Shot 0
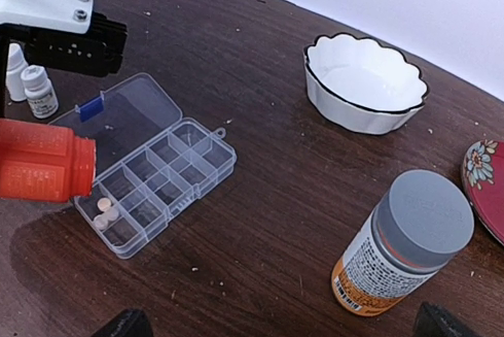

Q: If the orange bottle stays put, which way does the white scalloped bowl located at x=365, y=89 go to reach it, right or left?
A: left
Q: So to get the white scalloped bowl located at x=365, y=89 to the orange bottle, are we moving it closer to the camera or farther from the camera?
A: closer
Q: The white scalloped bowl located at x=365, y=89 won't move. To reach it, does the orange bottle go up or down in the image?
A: up
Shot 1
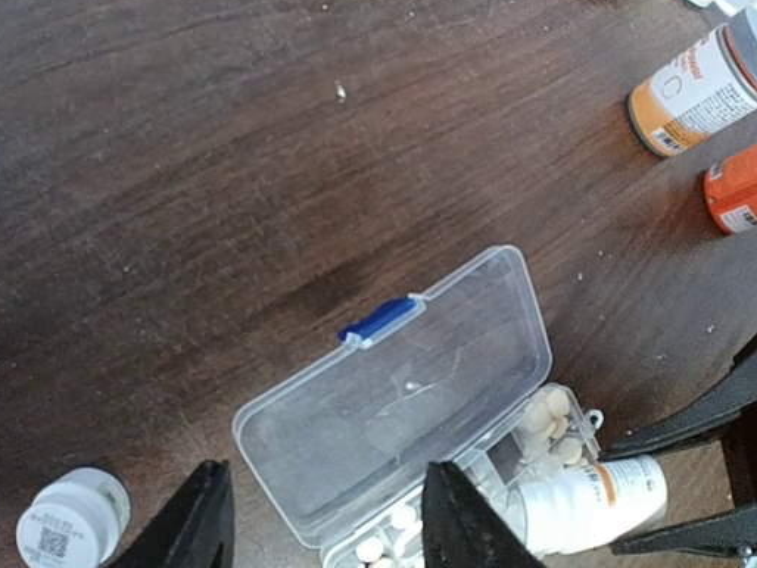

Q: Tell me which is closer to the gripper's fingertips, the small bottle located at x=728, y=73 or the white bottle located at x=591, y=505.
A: white bottle
